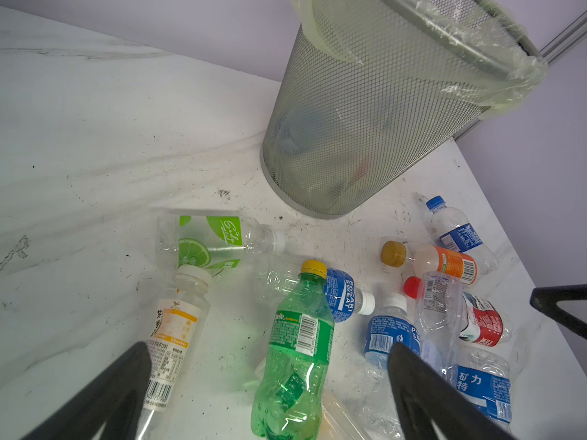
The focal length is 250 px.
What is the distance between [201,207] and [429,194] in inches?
20.44

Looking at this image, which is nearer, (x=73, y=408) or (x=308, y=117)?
(x=73, y=408)

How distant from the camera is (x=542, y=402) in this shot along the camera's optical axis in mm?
460

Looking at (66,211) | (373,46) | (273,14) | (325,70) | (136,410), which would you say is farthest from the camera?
(273,14)

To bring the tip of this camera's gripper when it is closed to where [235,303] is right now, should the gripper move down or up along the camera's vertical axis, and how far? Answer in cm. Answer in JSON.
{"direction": "down", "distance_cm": 5.2}

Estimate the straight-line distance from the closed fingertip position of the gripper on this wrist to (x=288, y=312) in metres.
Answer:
0.16

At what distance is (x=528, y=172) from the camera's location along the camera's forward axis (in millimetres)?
690

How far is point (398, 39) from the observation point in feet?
0.65

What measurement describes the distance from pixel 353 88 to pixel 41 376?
396 millimetres

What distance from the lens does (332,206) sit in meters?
0.41

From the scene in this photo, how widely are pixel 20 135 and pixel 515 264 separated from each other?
0.95m

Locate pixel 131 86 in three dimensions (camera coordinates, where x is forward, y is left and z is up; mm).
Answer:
(400, 281, 215)

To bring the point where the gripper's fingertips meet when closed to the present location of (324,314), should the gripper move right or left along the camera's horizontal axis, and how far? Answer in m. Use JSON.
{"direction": "right", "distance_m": 0.038}

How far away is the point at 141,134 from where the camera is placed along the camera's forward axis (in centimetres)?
36.9

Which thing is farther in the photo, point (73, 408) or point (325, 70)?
point (325, 70)

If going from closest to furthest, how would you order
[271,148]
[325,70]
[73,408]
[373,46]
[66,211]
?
[73,408]
[373,46]
[325,70]
[66,211]
[271,148]

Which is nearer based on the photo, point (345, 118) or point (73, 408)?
point (73, 408)

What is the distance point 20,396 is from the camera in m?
0.20

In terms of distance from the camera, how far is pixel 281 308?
0.846ft

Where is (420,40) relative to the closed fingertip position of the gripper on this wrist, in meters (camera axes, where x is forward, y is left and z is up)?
(0.099, -0.104, 0.175)

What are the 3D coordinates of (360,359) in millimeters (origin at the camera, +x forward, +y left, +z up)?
(354, -90, -180)

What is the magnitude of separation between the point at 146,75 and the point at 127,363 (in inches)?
19.68

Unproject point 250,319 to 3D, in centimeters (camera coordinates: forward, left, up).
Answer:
(31.6, 5.8, -12.0)

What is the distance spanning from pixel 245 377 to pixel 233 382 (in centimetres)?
1.4

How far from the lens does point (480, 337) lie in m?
0.41

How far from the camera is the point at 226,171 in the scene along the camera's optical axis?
1.321ft

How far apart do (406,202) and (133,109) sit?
551mm
